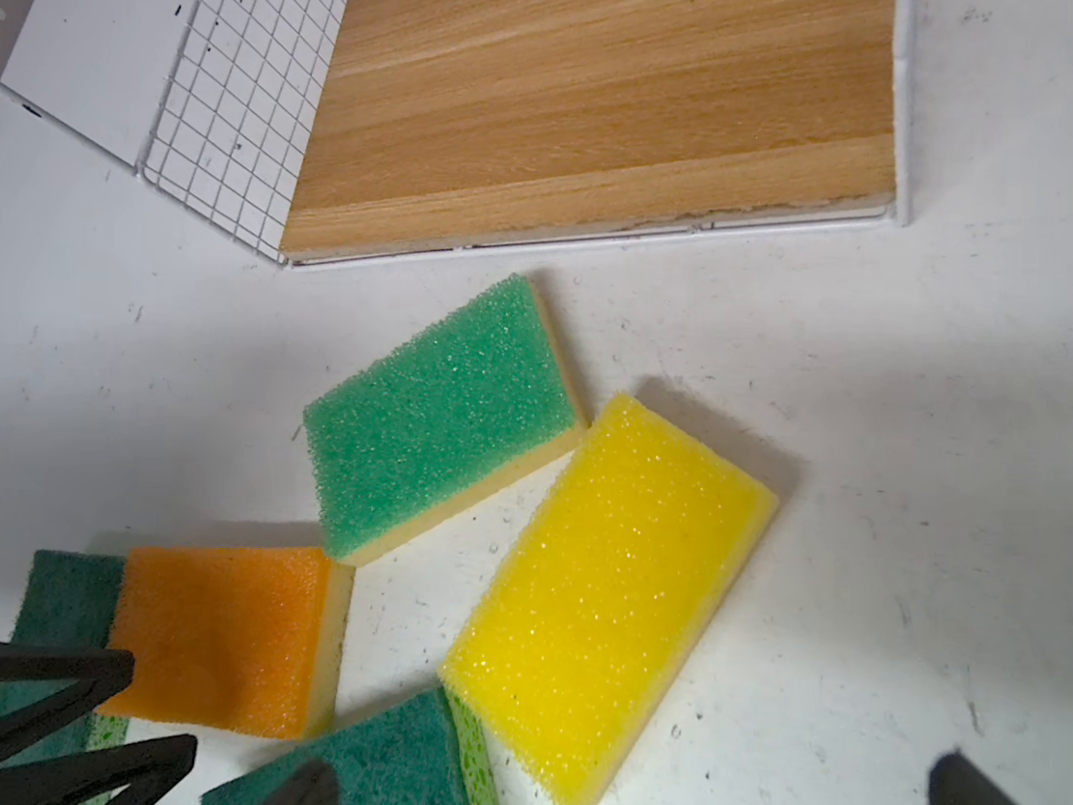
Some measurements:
To push the orange sponge located at column 226, row 617 aside, should the gripper travel along the right or left part of the frame?
A) right
B) left
B
Pulling a string tight with the yellow sponge located at column 619, row 568 as the anchor and the orange sponge located at column 226, row 617 as the far end, which way does it stretch in the image, right or left?
A) right
B) left
B
Suppose the light green sponge located at column 458, row 416 gets carried past the yellow sponge located at column 619, row 568 to its far side. Would it go left or right across the image?
A) right
B) left
A
